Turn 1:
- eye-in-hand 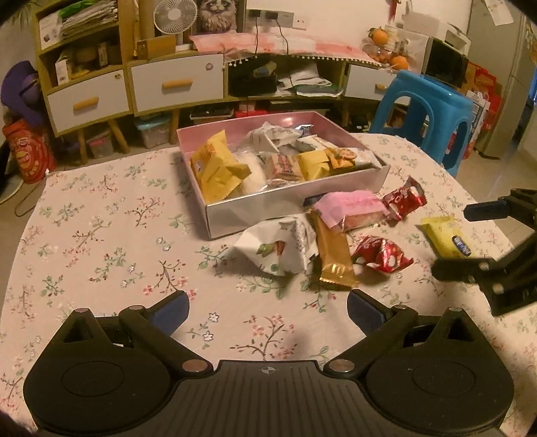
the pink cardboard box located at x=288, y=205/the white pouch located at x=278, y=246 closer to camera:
The white pouch.
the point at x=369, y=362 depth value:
2.3 inches.
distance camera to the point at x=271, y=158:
11.4 inches.
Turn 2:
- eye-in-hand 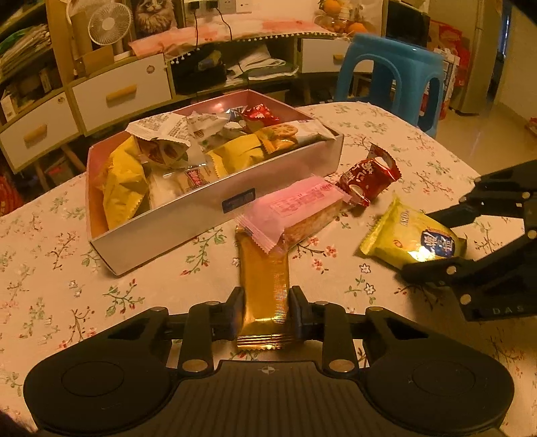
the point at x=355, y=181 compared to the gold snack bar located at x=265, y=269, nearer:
The gold snack bar located at x=265, y=269.
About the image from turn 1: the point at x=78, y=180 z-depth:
12.8 inches.
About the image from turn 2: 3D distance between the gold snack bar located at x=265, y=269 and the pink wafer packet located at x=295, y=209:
2.1 inches.
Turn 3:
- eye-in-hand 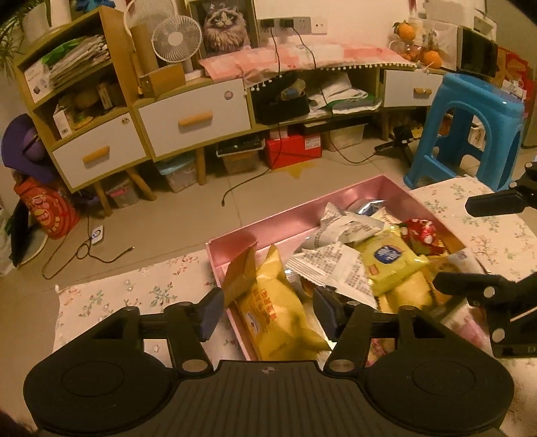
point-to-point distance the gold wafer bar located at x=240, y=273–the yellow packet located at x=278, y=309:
1.9 inches.
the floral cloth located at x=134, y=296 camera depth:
11.1 inches.
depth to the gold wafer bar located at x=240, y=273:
8.5 inches.
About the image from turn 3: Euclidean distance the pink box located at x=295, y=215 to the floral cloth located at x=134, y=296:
9.0 inches.
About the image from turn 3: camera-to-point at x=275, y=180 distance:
38.1 inches.
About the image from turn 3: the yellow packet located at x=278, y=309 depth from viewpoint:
7.7 inches.
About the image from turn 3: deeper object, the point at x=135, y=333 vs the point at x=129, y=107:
The point at x=129, y=107.
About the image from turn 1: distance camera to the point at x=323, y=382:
2.1 inches.
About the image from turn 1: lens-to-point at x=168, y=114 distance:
36.5 inches.
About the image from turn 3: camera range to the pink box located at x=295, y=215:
11.8 inches.
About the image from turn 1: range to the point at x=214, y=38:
30.2 inches.
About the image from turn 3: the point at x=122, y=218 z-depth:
36.4 inches.
